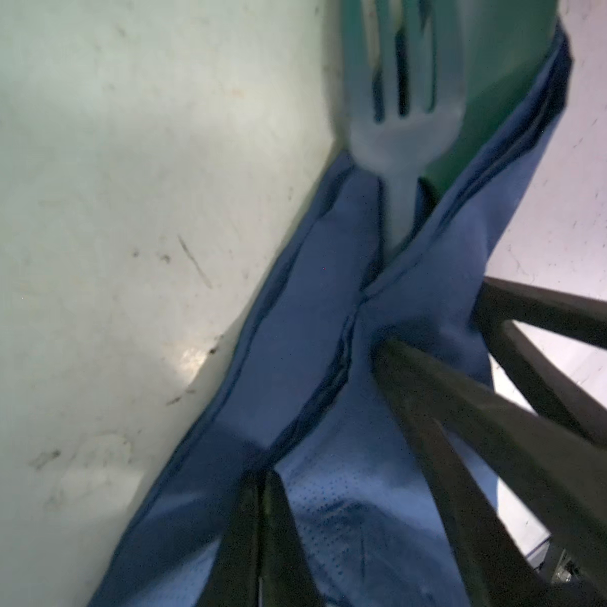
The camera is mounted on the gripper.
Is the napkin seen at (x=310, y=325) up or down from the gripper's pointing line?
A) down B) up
B
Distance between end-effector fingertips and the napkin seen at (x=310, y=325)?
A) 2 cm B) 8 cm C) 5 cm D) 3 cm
C
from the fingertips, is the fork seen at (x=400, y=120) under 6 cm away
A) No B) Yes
A
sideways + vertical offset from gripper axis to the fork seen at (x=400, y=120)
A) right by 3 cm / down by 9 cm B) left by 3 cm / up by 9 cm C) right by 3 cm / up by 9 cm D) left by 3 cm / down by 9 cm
C
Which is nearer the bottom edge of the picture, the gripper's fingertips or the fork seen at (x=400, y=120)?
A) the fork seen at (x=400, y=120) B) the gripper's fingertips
B
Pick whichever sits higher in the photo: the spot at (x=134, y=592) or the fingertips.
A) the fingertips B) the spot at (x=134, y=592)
A
